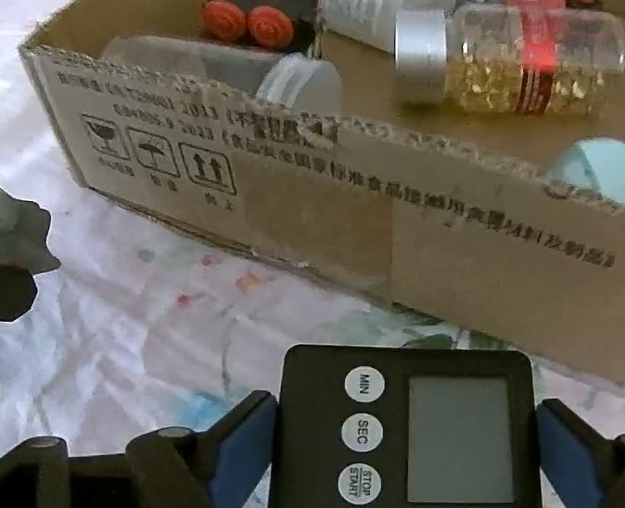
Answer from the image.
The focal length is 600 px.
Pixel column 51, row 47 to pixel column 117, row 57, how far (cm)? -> 2.9
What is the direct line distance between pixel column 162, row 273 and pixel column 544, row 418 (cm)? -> 15.5
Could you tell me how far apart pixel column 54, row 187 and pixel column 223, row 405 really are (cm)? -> 13.8
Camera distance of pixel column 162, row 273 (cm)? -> 22.9
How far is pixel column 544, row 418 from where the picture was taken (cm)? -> 12.2
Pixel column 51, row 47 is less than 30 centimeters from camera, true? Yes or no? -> yes
